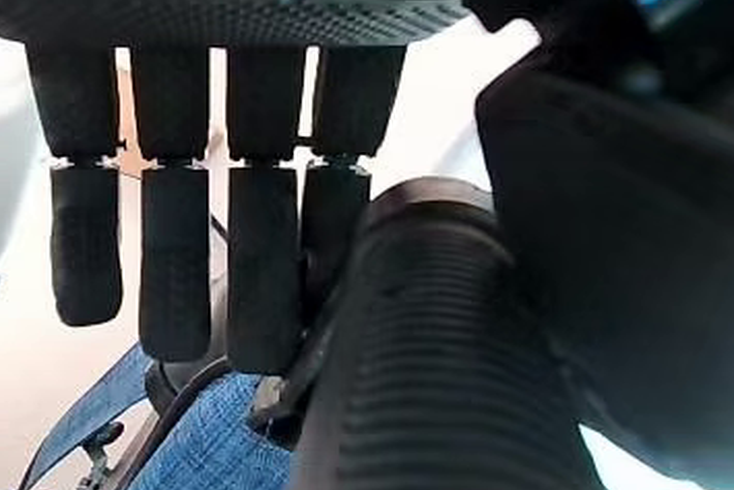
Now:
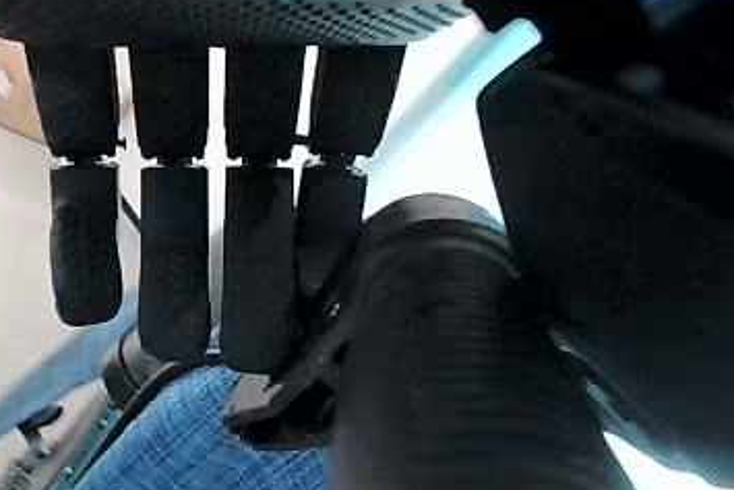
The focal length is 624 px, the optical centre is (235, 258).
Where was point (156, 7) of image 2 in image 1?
on the gripper
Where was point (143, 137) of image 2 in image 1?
on the gripper
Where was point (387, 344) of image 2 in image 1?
on the gripper
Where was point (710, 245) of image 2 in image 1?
on the gripper
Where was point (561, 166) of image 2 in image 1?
on the gripper
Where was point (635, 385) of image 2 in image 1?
on the gripper
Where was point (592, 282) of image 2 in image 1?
on the gripper
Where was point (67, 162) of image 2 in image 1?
on the gripper
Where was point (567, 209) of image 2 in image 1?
on the gripper
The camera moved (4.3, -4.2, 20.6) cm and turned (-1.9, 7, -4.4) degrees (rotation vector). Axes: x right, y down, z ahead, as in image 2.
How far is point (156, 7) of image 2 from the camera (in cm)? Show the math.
Match in image 1: it moves with the camera, so can't triangulate
Estimated depth ~ 6.7 cm
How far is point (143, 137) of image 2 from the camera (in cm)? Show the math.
Match in image 1: it moves with the camera, so can't triangulate
Estimated depth ~ 12.5 cm
